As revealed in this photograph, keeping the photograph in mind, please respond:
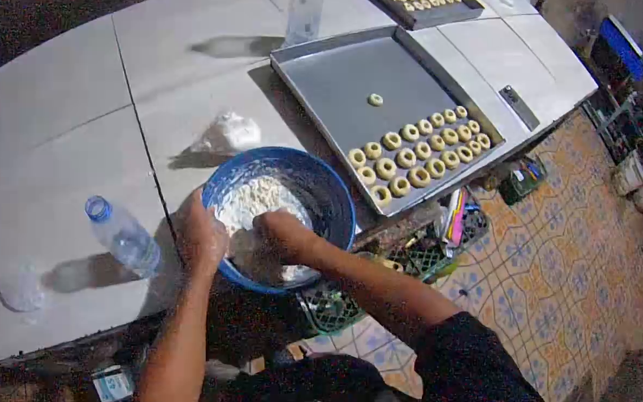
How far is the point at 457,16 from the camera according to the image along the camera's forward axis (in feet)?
3.546

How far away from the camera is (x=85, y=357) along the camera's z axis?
38.5cm

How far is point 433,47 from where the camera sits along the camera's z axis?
3.053ft

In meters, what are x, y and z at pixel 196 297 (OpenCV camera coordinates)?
(-0.168, 0.134, 0.421)

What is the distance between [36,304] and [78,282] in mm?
115

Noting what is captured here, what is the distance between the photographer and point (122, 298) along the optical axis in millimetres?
495

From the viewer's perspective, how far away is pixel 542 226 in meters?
1.913

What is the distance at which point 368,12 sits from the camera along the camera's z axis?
942mm

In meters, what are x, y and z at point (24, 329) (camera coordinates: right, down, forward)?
(-0.546, 0.257, 0.407)

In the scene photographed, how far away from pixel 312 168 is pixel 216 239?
259 mm

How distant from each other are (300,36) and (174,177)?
47.6cm

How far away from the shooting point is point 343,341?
4.444 feet

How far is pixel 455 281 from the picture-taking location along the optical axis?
1617 mm

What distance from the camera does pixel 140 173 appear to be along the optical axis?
0.607 meters

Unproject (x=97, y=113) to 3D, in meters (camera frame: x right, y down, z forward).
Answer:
(-0.508, -0.208, 0.624)
